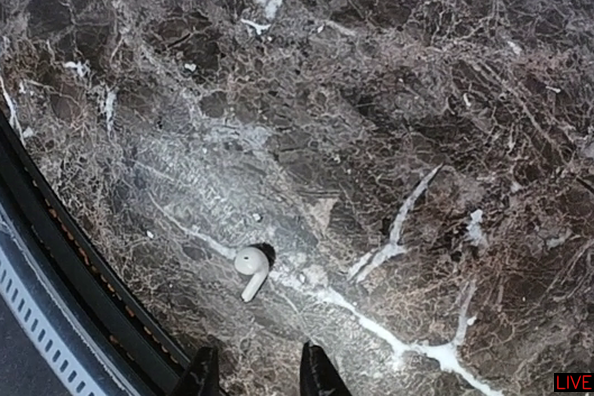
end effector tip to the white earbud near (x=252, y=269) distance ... 0.103 metres.
